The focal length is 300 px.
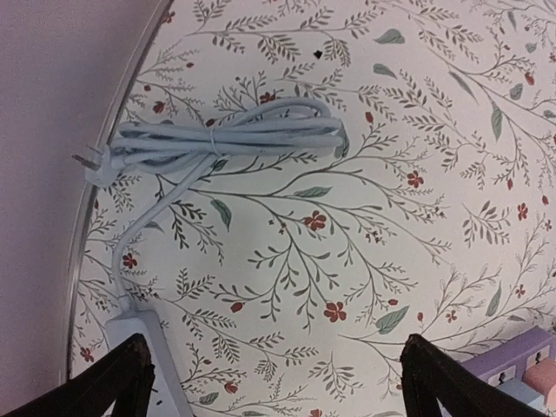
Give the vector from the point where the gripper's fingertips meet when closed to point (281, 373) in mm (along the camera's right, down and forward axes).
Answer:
(5, 92, 133)

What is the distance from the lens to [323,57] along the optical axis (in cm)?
23.4

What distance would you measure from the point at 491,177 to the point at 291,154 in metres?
0.186

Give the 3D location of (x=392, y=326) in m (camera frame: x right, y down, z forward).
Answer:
(0.099, 0.103, 0.223)

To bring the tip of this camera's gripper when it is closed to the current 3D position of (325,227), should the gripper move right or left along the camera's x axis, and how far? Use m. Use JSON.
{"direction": "right", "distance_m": 0.039}

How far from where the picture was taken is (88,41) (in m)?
0.201

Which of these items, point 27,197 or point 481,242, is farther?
point 481,242

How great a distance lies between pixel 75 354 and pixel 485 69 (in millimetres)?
515

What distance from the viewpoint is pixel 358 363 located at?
22.3cm

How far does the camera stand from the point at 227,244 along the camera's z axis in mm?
232

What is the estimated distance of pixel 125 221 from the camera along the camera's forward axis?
0.237 metres

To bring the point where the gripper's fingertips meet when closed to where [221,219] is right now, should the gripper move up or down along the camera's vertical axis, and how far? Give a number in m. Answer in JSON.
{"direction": "up", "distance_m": 0.040}

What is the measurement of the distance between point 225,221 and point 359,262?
0.112 m

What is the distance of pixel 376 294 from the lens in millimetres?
225

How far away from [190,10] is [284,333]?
0.310 meters

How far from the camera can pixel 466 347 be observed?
8.58 inches

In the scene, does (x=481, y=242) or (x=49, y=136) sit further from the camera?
(x=481, y=242)

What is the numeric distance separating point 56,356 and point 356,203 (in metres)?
0.356

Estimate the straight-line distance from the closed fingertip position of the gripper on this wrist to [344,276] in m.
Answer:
0.145

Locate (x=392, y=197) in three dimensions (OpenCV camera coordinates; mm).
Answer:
(94, -5, 227)

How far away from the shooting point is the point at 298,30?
23.6cm

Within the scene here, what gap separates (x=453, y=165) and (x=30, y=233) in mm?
375

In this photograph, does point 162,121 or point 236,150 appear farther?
point 162,121

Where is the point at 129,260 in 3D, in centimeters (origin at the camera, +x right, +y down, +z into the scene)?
(-12.8, 4.9, 23.6)

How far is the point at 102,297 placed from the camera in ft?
0.774
